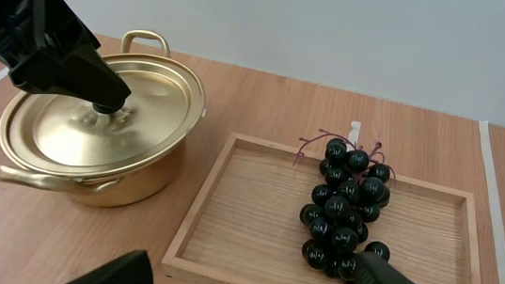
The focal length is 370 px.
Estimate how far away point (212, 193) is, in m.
0.352
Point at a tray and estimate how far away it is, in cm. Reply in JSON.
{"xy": [246, 223], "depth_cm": 34.0}
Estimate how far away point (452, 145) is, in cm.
44.4
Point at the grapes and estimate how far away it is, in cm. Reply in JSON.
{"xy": [345, 209], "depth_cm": 29.3}
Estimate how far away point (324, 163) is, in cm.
35.6
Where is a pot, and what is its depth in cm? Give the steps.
Position in the image: (115, 176)
Edge pixels: (15, 183), (199, 81)
Span in the image = sqrt((199 - 15)^2 + (183 - 81)^2) = 210 px
True span: about 17.4 cm
Distance = focal length * true span / span in the image = 370 * 17.4 / 210 = 30.7 cm
